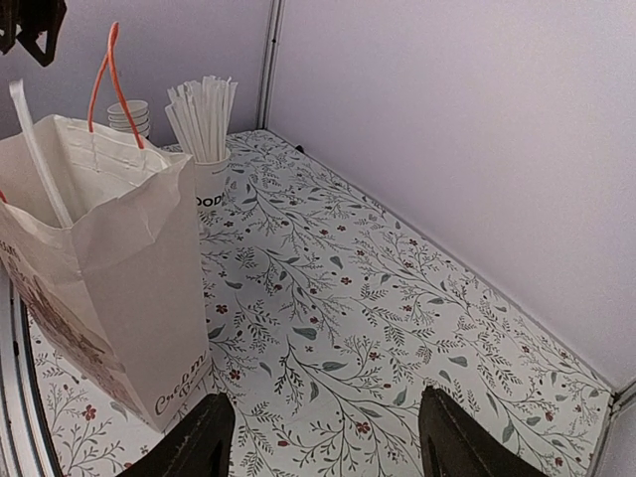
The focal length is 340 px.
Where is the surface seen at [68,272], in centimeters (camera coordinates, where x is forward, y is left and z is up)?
(15.5, 14.3, -2.1)

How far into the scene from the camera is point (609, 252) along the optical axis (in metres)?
0.412

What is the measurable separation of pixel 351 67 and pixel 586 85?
0.511m

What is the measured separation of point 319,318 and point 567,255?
43.4cm

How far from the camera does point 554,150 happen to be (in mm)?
451

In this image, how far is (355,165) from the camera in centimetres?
80.3

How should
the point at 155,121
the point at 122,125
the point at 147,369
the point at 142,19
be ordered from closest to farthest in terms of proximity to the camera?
the point at 147,369, the point at 122,125, the point at 142,19, the point at 155,121

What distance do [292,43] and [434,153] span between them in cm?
52.9

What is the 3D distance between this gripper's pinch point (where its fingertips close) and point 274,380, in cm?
31.5

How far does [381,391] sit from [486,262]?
14.13 inches

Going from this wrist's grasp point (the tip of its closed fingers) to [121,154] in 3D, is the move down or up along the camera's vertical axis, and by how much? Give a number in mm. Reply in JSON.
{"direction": "up", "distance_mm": 124}

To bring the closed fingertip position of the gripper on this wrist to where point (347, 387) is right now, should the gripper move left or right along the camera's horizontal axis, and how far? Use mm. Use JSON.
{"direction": "right", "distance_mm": 33}

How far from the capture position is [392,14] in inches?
23.43

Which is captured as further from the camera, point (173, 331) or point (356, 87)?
point (356, 87)

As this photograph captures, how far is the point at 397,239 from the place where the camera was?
652 mm

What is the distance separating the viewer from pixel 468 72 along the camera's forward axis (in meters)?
0.523

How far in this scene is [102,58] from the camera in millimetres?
639

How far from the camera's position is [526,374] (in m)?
0.428

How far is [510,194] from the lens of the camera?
0.535m

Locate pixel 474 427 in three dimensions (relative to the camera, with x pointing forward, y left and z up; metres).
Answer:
(0.067, -0.037, -0.046)

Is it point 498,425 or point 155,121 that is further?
point 155,121

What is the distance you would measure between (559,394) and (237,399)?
47.9 centimetres

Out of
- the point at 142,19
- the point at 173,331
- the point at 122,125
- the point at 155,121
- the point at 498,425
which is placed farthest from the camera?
the point at 155,121

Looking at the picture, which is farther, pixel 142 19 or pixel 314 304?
pixel 142 19

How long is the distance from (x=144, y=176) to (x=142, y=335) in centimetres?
13.1

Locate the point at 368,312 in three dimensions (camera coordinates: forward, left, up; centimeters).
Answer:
(49.2, -7.2, -11.3)

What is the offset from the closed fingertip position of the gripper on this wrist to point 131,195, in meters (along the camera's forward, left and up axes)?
(0.091, 0.116, 0.077)
